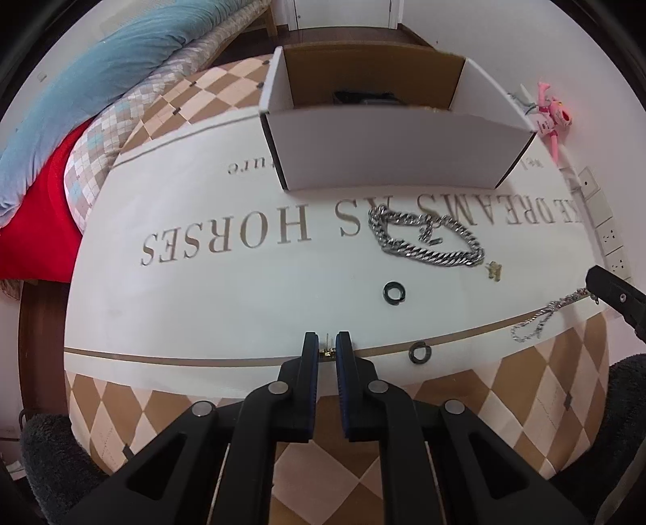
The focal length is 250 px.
The distance between the lens and pixel [319, 348] is 5.4 inches.
The distance between the lens and pixel [226, 142] is 7.8 inches.
The distance between the lens and pixel [502, 245] is 6.0 inches.
The distance between the lens and pixel [330, 180] is 6.5 inches.
The distance between the lens and pixel [485, 404] is 4.7 inches.
The distance between the lens and pixel [409, 242] is 6.1 inches.
In this image, the depth of pixel [225, 312] is roughly 5.8 inches.
